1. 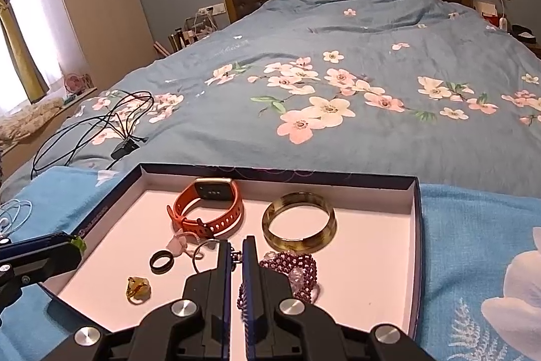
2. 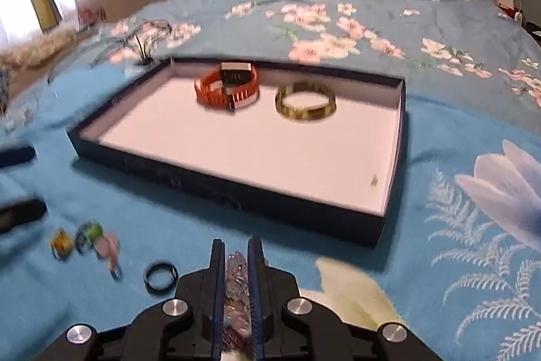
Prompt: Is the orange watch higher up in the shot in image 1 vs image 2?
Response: no

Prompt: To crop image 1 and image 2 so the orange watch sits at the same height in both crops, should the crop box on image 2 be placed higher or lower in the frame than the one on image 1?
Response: higher

